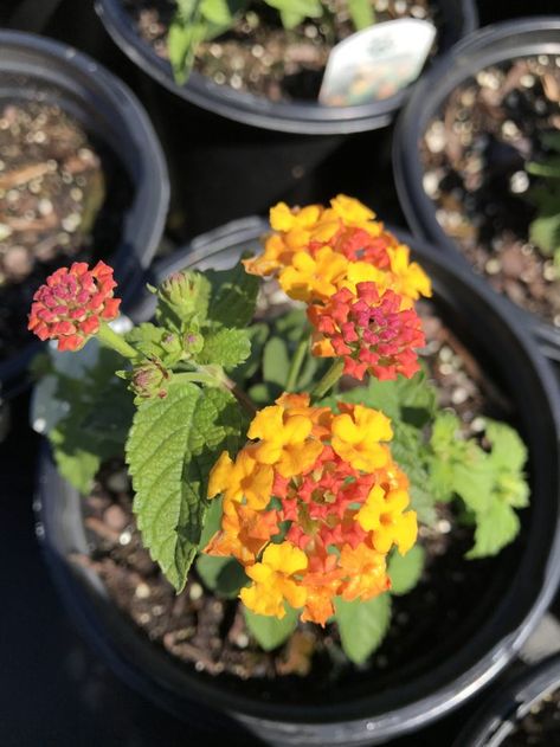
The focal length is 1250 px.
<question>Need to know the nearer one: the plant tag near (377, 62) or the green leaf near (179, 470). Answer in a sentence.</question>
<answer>In the comparison between the plant tag near (377, 62) and the green leaf near (179, 470), the closer to the camera is the green leaf.</answer>
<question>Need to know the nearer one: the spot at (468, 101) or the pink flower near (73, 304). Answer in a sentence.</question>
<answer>In the comparison between the spot at (468, 101) and the pink flower near (73, 304), the closer to the camera is the pink flower near (73, 304).</answer>
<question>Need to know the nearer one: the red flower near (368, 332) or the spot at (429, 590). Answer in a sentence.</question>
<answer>In the comparison between the red flower near (368, 332) and the spot at (429, 590), the closer to the camera is the red flower near (368, 332).</answer>
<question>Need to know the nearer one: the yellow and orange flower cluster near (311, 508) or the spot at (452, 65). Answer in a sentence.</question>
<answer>In the comparison between the yellow and orange flower cluster near (311, 508) and the spot at (452, 65), the closer to the camera is the yellow and orange flower cluster near (311, 508).</answer>
